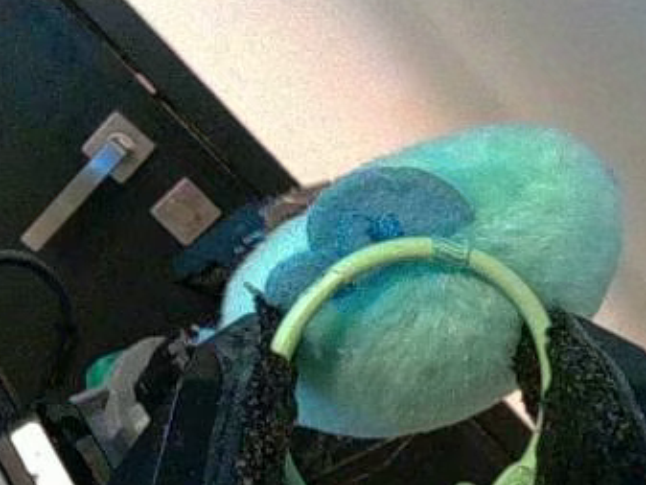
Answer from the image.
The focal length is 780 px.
Tell me the distance from the viewpoint to pixel (461, 169).
1: 0.112 m 2: 0.074 m 3: 0.050 m 4: 0.169 m

1

From the camera, how far is pixel (273, 169)?
1: 0.846 m 2: 0.452 m

1

Please report the distance between the lens and pixel (100, 430).
1: 0.537 m 2: 2.279 m 3: 0.261 m 4: 1.106 m

3

Depth ordering question: pixel (543, 298) in front of pixel (127, 60) relative to the camera?
1: Yes 2: No

1

How far away from the viewer does pixel (553, 451) sit?
1: 0.096 m 2: 0.052 m 3: 0.029 m 4: 0.177 m

1

